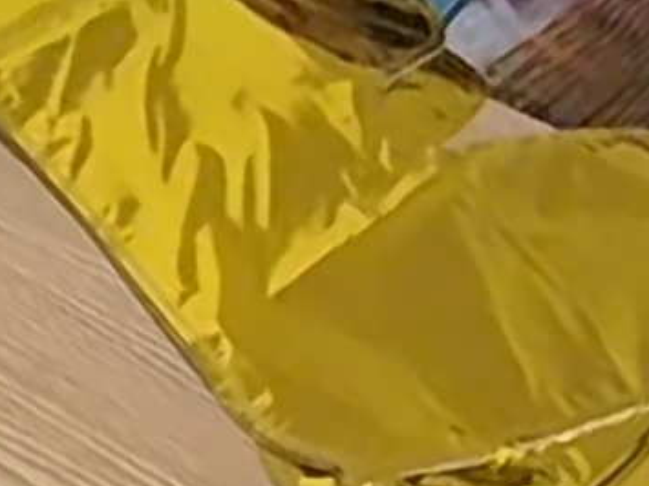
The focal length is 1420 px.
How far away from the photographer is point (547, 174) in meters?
0.494

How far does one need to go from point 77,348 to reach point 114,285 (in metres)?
0.026

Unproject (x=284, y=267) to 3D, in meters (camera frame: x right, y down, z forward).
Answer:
(-0.013, 0.008, 0.472)

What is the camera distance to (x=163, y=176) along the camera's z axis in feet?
1.622

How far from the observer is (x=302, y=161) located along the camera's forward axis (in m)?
0.507

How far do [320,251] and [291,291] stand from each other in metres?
0.017

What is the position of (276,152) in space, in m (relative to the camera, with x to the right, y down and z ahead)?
(-0.017, -0.032, 0.508)

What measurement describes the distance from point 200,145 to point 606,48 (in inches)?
18.39

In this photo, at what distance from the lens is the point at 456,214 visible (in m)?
0.481

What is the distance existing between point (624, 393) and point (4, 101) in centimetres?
23.9

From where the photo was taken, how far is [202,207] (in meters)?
0.484

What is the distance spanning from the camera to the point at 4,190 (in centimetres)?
48.8

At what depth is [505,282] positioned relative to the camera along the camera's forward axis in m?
0.471

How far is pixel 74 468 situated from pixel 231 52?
185mm

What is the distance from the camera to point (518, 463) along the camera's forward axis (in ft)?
1.427

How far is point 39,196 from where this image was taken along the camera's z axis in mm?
488

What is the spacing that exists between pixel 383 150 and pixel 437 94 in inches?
1.49

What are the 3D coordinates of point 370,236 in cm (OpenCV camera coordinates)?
(1.5, -0.2, 47.5)
